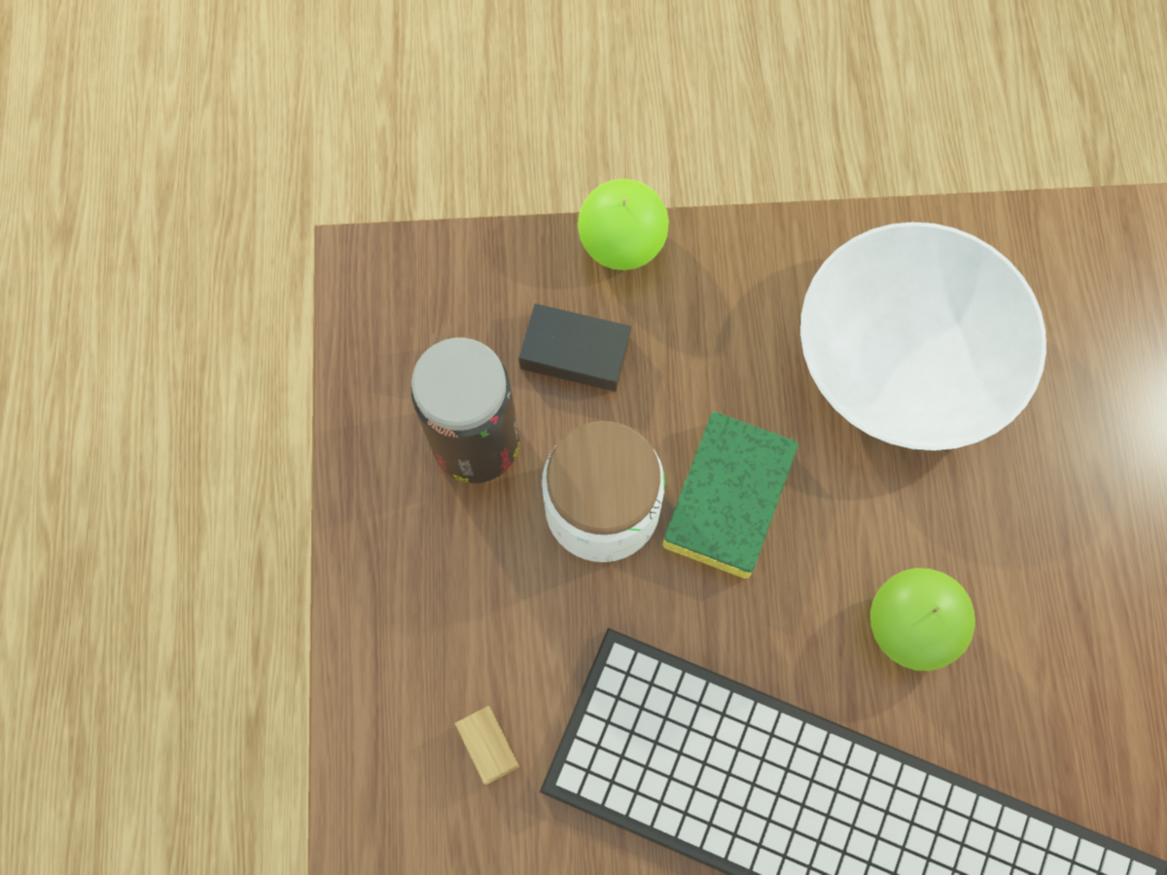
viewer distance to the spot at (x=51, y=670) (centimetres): 170.0
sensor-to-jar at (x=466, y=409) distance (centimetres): 89.1
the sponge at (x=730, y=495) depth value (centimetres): 99.4
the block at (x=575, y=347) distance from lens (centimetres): 103.5
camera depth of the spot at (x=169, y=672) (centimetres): 169.9
